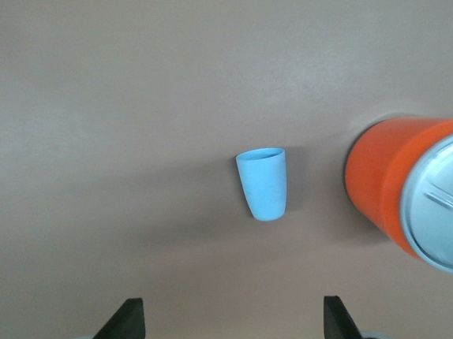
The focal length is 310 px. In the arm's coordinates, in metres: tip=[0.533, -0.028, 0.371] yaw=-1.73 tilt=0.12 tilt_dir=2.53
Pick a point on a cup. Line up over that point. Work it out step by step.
Cup: at (262, 165)
Where the gripper would land: (256, 184)
Offset right in the image ≈ 0.009 m
Offset up in the image ≈ 0.030 m
Image right, in the arm's axes = (cos(yaw), sin(yaw)) = (cos(-1.73), sin(-1.73)) = (-0.159, -0.987)
Image up, in the arm's axes = (-sin(yaw), cos(yaw)) = (0.987, -0.159)
Move = offset right × image right + offset up × image up = 0.009 × (-0.159, -0.987) + 0.030 × (0.987, -0.159) = (0.028, -0.014) m
Target = tip + move = (0.533, -0.028) + (0.028, -0.014) = (0.561, -0.042) m
Distance to move = √(0.028² + (-0.014)²) = 0.031 m
Lined up before the move (within 0.02 m)? 0.031 ≥ 0.02, so no
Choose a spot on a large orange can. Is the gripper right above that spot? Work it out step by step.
Large orange can: at (424, 177)
Where the gripper would land: (256, 184)
Offset right in the image ≈ 0.182 m
Offset up in the image ≈ 0.034 m
Image right, in the arm's axes = (cos(yaw), sin(yaw)) = (cos(-1.73), sin(-1.73)) = (-0.159, -0.987)
Image up, in the arm's axes = (-sin(yaw), cos(yaw)) = (0.987, -0.159)
Move = offset right × image right + offset up × image up = 0.182 × (-0.159, -0.987) + 0.034 × (0.987, -0.159) = (0.005, -0.185) m
Target = tip + move = (0.533, -0.028) + (0.005, -0.185) = (0.538, -0.213) m
Distance to move = √(0.005² + (-0.185)²) = 0.185 m
Lined up (within 0.02 m)? 0.185 ≥ 0.02, so no
